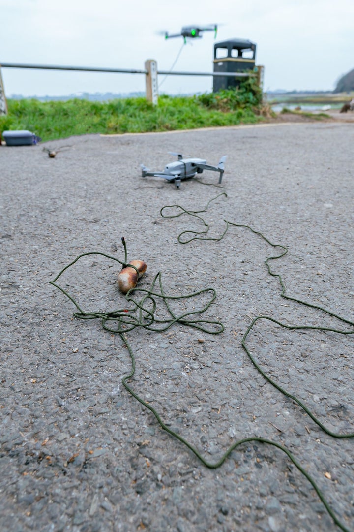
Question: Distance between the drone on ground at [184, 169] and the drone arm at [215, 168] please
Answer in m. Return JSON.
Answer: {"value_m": 0.11}

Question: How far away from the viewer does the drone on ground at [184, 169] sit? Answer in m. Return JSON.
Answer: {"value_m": 1.85}

